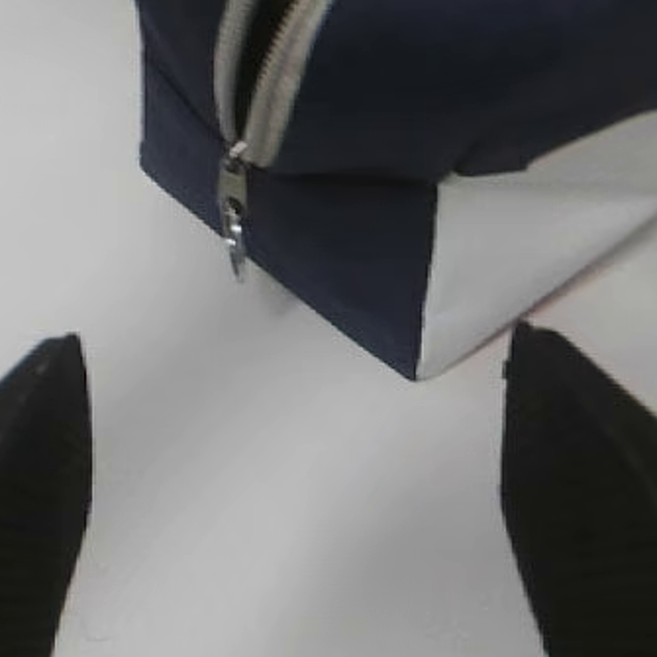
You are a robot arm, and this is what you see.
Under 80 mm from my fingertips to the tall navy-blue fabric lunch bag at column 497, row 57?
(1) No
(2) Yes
(1)
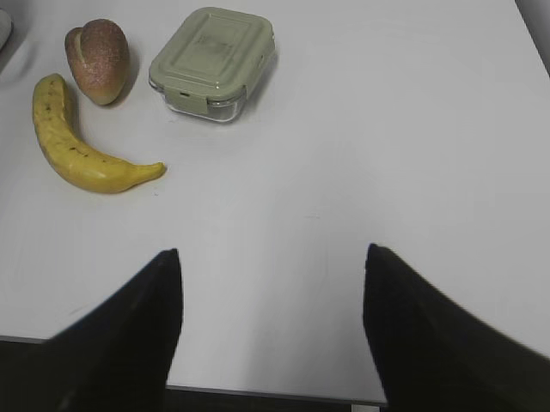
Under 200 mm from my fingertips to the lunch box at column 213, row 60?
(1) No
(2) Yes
(1)
